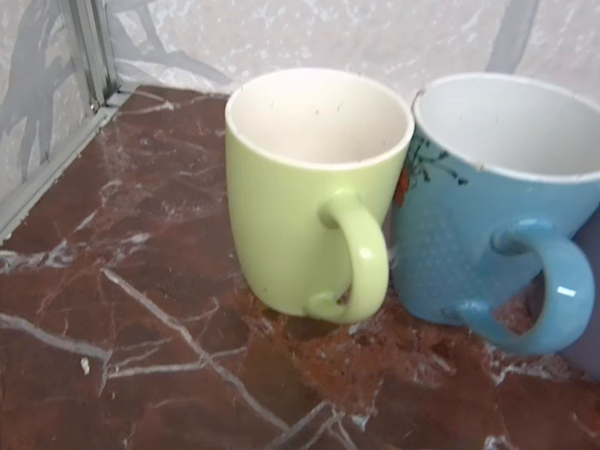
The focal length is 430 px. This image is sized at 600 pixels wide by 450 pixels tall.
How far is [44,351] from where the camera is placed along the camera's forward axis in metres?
0.207

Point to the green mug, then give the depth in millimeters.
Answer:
(305, 193), 174 millimeters

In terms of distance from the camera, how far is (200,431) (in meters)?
0.193

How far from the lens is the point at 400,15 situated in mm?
404

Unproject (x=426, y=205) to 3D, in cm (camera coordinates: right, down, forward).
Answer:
(5.2, -0.8, 20.4)

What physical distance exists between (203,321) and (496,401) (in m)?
0.148

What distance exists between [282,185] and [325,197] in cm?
1.7

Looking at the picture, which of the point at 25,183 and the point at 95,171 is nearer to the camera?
the point at 95,171

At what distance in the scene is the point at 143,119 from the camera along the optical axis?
0.376 metres

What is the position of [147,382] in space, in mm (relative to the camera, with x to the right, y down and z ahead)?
(-77, 74, 204)

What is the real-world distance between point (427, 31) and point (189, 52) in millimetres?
227

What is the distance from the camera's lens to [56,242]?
26.0 cm

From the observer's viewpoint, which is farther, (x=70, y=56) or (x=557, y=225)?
(x=70, y=56)

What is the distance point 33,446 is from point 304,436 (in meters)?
0.123

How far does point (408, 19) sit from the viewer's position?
1.331ft

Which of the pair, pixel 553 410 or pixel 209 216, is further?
pixel 209 216

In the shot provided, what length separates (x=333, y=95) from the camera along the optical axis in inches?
9.08

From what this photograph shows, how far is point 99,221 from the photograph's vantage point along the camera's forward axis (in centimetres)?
27.9
